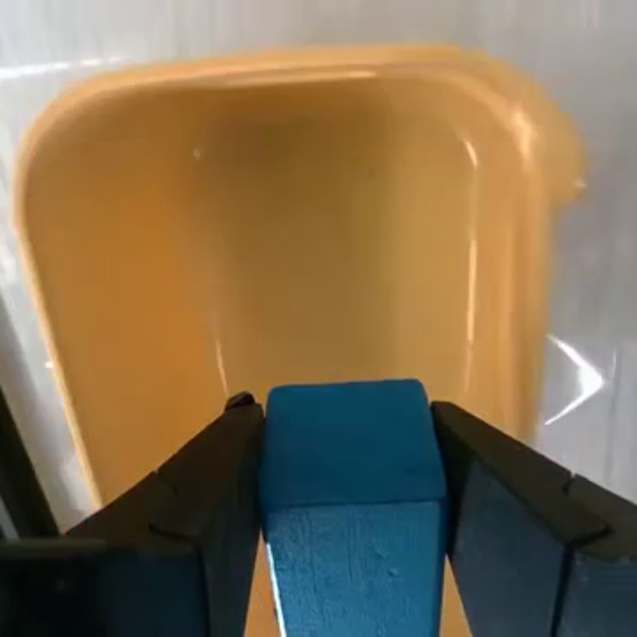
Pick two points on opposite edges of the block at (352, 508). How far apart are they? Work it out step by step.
True span ~ 2.8 cm
Endpoints: (262, 508), (445, 508)
Apparent span = 445 - 262 = 183 px
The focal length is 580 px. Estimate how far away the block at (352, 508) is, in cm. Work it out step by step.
Distance from the camera = focal length * true span / apparent span = 580 * 2.8 / 183 = 8.9 cm
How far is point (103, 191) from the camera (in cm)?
13.6
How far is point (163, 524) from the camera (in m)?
0.062
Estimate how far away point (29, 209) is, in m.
0.119
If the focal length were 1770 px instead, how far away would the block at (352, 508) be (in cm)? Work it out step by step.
Distance from the camera = focal length * true span / apparent span = 1770 * 2.8 / 183 = 27.1 cm
